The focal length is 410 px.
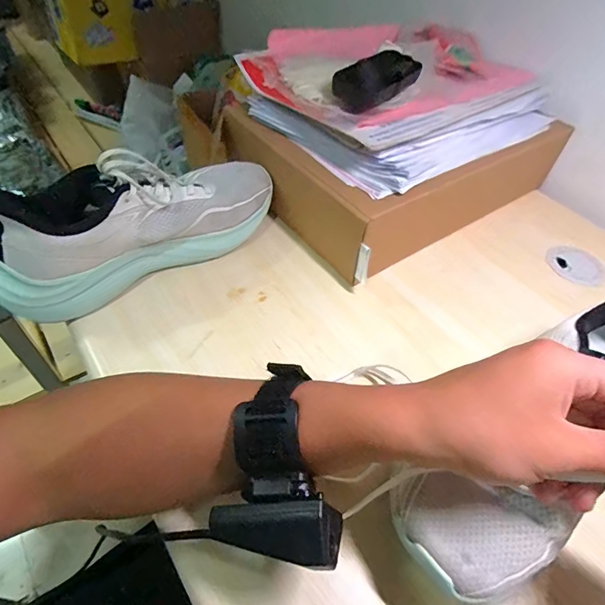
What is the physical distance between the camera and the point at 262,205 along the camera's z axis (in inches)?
17.47

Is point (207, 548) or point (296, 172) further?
point (296, 172)

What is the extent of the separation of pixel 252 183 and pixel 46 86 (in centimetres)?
129.0

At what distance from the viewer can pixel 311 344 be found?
1.224ft

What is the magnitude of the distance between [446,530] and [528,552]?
45mm

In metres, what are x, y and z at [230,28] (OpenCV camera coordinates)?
(-0.202, -0.771, 1.149)

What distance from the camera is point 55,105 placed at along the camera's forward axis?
139.3 cm

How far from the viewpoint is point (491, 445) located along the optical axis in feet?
0.631

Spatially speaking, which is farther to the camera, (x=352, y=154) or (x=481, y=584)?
(x=352, y=154)

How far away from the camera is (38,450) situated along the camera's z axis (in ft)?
0.751

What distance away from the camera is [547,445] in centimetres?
19.0

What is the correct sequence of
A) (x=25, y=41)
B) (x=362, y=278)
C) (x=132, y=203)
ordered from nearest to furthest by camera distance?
(x=132, y=203)
(x=362, y=278)
(x=25, y=41)

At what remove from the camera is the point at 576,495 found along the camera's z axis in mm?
217

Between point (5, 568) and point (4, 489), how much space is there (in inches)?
36.32

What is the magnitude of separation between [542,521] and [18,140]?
120.4 centimetres

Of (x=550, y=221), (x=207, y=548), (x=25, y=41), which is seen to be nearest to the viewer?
(x=207, y=548)

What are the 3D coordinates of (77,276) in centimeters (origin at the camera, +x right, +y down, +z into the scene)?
(-19.2, -2.2, 35.0)

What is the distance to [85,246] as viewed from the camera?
333mm

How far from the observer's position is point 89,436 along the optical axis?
23.1 centimetres

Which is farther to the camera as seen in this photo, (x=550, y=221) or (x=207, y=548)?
(x=550, y=221)

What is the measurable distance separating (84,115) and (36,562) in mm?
1201

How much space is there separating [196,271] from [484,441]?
0.319m

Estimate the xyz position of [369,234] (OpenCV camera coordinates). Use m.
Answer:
(0.063, -0.063, 0.382)
